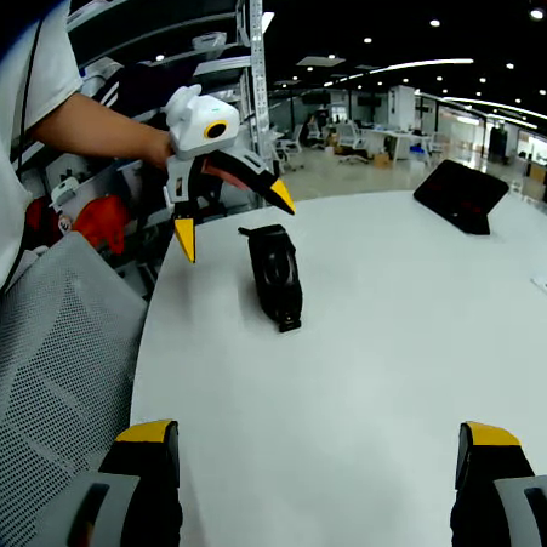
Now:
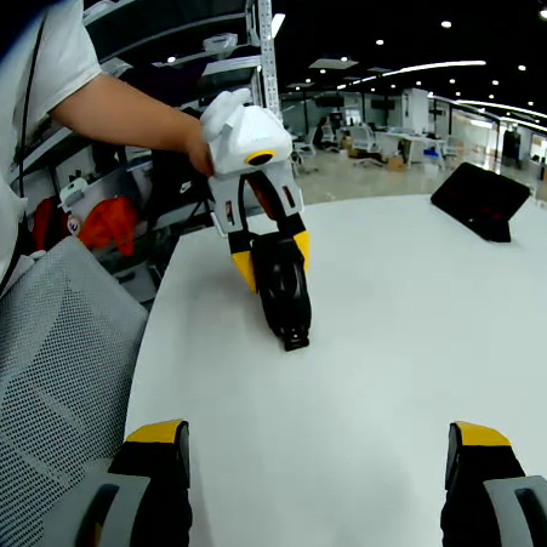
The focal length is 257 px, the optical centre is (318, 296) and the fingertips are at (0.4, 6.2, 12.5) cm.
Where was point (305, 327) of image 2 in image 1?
[297, 310]
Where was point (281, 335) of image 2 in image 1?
[276, 318]
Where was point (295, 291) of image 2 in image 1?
[288, 278]
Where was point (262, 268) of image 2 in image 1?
[258, 258]
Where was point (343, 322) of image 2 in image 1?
[333, 309]
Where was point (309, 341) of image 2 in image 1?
[302, 324]
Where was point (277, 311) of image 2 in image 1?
[271, 296]
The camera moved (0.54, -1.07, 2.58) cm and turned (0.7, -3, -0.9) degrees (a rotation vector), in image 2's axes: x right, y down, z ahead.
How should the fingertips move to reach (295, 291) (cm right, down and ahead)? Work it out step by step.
In image 1: (288, 278)
Lens distortion: small
With the camera's turn undone = (288, 278) rotated by (-0.7, 3, 0.9) degrees = (302, 281)
Disparity in y = 281 − 291 = -10 px
Pixels from centre = 281 − 296 = -15 px
Depth = (focal length × move down − pixels from centre × move ahead) ÷ disparity = (257 × (-1.07) − (-15) × 2.58) ÷ (-10) = (-274.99 − (-38.7)) ÷ (-10) = -236.29 ÷ (-10) = 23.6 cm
Right of the camera = (x − centre x) × depth ÷ focal length = (295 − 318) × 23.6 ÷ 257 = -2.1 cm
Down from the camera = (y − centre y) × depth ÷ focal length = (291 − 296) × 23.6 ÷ 257 = -0.5 cm
From the fingertips = (right, down, depth) − fingertips = (-2.1, -0.5, 23.6) − (0.4, 6.2, 12.5) = (-2.5, -6.7, 11.1) cm
Would the fingertips close on that exact spot? no
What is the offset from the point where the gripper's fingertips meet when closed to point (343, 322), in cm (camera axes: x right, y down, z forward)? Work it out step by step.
In image 1: (333, 309)
Lens distortion: small
With the camera's turn undone = (333, 309) rotated by (-0.7, 3, 0.9) degrees = (346, 313)
Disparity in y = 313 − 322 = -9 px, too small to triangulate
Depth ≈ 27.2 cm
Right of the camera = (x − centre x) × depth ÷ focal length = (343 − 318) × 27.2 ÷ 257 = 2.6 cm
Down from the camera = (y − centre y) × depth ÷ focal length = (322 − 296) × 27.2 ÷ 257 = 2.8 cm
From the fingertips = (right, down, depth) − fingertips = (2.6, 2.8, 27.2) − (0.4, 6.2, 12.5) = (2.2, -3.4, 14.7) cm
Would the fingertips close on that exact spot? no
